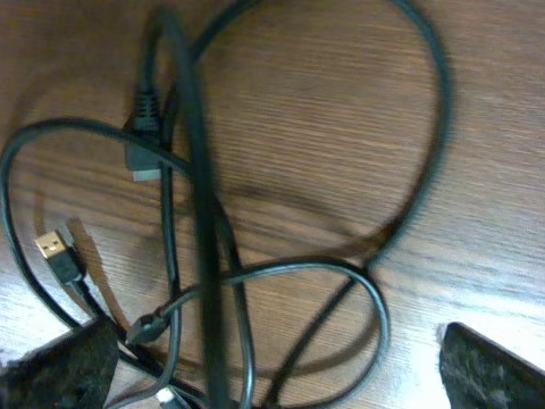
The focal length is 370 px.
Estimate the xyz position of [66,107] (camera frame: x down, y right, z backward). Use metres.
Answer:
(-0.052, -0.110, -0.198)

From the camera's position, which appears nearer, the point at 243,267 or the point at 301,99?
the point at 301,99

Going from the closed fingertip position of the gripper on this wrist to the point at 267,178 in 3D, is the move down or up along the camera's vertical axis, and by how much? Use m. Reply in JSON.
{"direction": "up", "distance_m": 0.047}

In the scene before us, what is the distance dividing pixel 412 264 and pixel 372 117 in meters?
0.071

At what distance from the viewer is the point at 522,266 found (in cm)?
16.0

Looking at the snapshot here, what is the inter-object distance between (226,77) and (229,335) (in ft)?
0.452

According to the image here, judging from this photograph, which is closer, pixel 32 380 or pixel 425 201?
pixel 32 380

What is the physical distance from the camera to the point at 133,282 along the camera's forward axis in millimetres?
216

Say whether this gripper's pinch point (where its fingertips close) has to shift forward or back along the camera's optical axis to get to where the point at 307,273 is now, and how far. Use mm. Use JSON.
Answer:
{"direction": "forward", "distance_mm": 92}

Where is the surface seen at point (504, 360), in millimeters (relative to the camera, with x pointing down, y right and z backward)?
(30, 45, -70)

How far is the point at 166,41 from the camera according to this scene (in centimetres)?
17.4

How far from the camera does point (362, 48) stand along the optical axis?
0.155 metres

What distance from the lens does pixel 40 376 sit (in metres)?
0.066

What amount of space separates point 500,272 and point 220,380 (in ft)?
0.523

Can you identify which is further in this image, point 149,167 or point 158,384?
point 158,384

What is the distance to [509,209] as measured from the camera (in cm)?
15.6

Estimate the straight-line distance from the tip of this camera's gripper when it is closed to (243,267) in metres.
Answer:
0.099

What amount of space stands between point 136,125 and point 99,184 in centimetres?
4.5

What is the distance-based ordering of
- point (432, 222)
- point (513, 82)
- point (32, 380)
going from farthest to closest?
1. point (432, 222)
2. point (513, 82)
3. point (32, 380)

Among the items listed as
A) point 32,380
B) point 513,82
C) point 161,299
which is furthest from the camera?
point 161,299

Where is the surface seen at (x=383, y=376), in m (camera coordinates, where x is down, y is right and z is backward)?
(0.090, 0.058, -0.191)

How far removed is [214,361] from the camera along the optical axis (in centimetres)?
21.4

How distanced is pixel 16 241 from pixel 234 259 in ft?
0.462

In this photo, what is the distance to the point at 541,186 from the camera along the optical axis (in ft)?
0.494

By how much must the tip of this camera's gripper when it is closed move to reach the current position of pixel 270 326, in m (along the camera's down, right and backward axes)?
(0.032, -0.003, -0.106)

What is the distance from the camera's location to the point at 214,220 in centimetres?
18.7

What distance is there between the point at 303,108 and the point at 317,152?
21 mm
